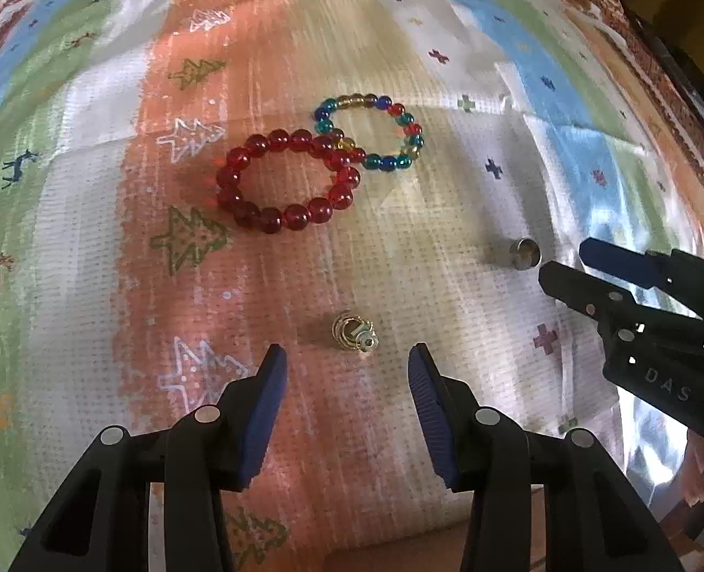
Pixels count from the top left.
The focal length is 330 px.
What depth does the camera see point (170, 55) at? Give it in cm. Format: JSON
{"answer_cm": 18}
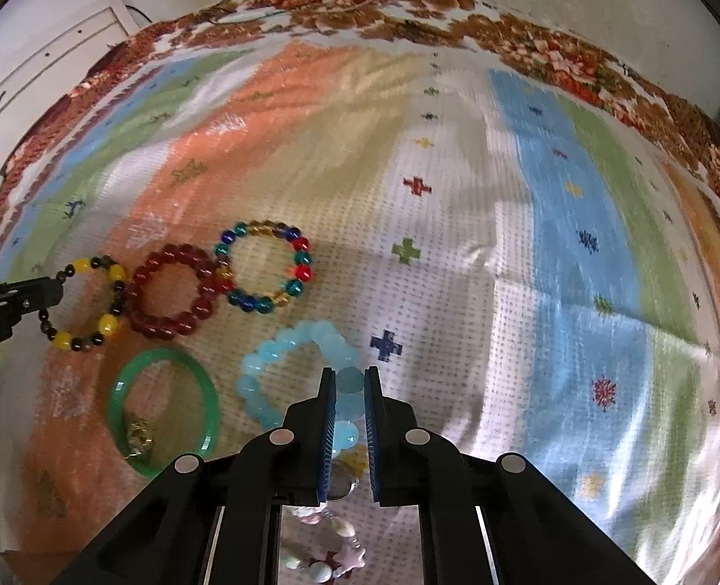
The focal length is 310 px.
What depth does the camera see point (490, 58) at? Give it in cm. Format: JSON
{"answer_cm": 38}
